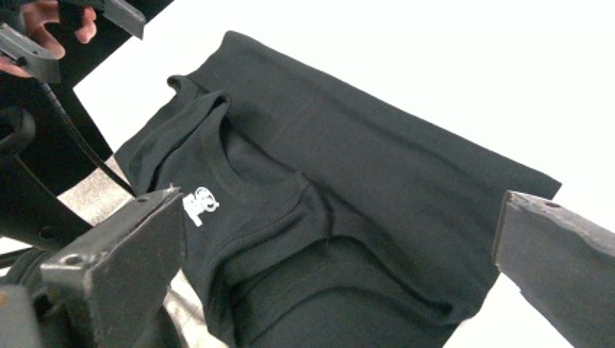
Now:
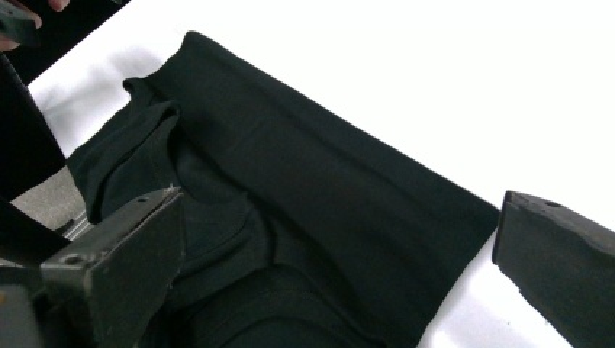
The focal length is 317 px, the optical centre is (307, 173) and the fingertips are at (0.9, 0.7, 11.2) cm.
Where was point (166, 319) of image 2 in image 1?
[227, 291]
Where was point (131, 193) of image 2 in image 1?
[183, 177]
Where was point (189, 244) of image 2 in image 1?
[243, 222]
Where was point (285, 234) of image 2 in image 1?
[341, 208]
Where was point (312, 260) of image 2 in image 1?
[369, 232]
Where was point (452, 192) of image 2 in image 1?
[505, 165]
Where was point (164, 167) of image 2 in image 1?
[216, 152]
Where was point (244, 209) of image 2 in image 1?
[299, 186]
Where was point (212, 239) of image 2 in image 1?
[268, 216]
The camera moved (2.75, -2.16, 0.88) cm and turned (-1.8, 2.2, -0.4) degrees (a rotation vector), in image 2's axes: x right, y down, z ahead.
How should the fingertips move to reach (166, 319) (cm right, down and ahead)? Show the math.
Same point in image 1: (227, 291)
Lens distortion: small
Corrected for the turn = (227, 291) rotated by (1.8, -2.2, 0.4) degrees = (214, 280)
Shift in x = 214 − 166 = 48 px
Pixels from centre = 214 − 307 = -93 px
Depth = (focal length × move right − pixels from centre × move ahead) / shift = (317 × 2.75 − (-93) × 0.88) / 48 = (871.75 − (-81.84)) / 48 = 953.59 / 48 = 19.9 cm
Right of the camera ≈ -9.0 cm
Down from the camera ≈ 9.3 cm
Offset = (right, down, depth) − fingertips = (-9.0, 9.3, 19.9) − (0.9, 0.7, 11.2) = (-9.9, 8.6, 8.7) cm
If I closed now, would that point be between the fingertips? no
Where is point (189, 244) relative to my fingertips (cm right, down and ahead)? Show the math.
Same point in image 1: (243, 222)
Lens distortion: small
Corrected for the turn = (243, 222) rotated by (1.8, -2.2, 0.4) degrees = (230, 212)
Shift in x = 230 − 189 = 41 px
Pixels from centre = 230 − 307 = -77 px
Depth = (focal length × move right − pixels from centre × move ahead) / shift = (317 × 2.75 − (-77) × 0.88) / 41 = (871.75 − (-67.76)) / 41 = 939.51 / 41 = 22.9 cm
Right of the camera = (x − centre x) × depth / focal length = (189 − 307) × 22.9 / 317 = -8.5 cm
Down from the camera = (y − centre y) × depth / focal length = (244 − 173) × 22.9 / 317 = 5.1 cm
Offset = (right, down, depth) − fingertips = (-8.5, 5.1, 22.9) − (0.9, 0.7, 11.2) = (-9.4, 4.4, 11.7) cm
If I closed now, would that point be between the fingertips? no
